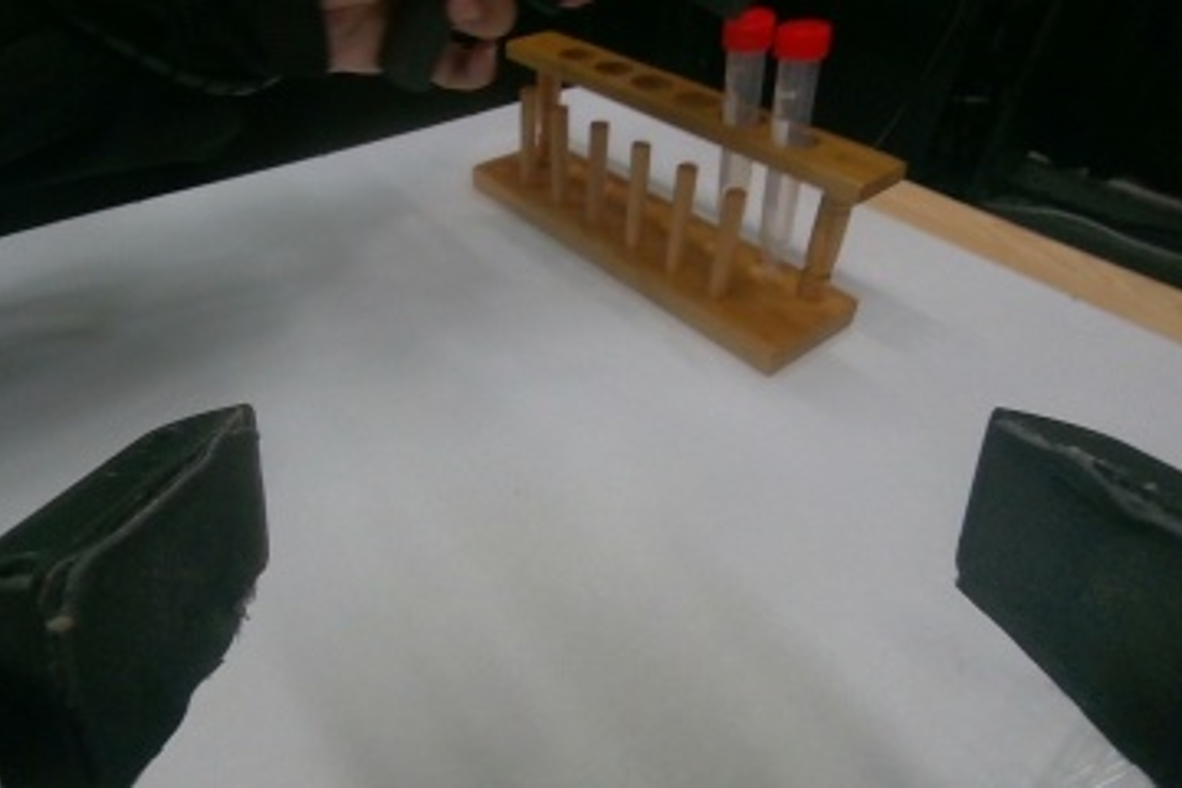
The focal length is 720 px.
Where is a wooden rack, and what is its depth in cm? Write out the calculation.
Pixel: (763, 303)
Endpoints: (639, 291), (712, 94)
Apparent size = sqrt((712 - 639)**2 + (291 - 94)**2) = 210 px
Actual size ~ 10.3 cm
Distance from the camera = focal length * actual size / apparent size = 720 * 10.3 / 210 = 35.3 cm
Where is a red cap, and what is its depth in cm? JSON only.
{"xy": [740, 37], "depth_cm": 30.2}
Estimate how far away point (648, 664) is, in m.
0.23
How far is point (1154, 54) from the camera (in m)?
1.60
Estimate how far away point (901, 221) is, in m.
0.44
